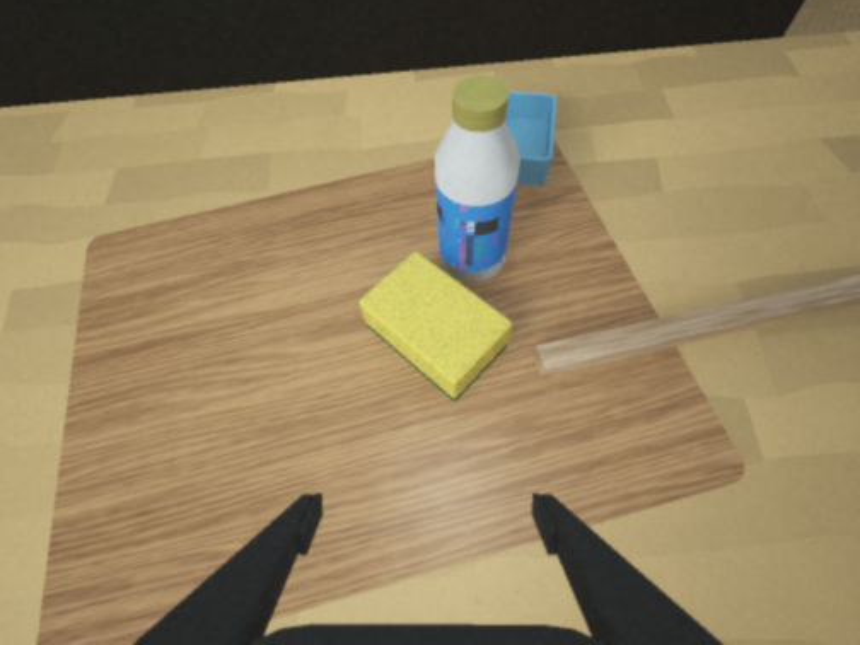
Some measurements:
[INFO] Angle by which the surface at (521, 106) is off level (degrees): 90
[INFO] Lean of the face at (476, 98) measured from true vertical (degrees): 90
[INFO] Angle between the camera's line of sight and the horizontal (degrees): 61
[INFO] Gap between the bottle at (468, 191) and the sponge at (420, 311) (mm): 17
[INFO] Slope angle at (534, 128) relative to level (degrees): 0
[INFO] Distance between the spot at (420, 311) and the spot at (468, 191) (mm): 83
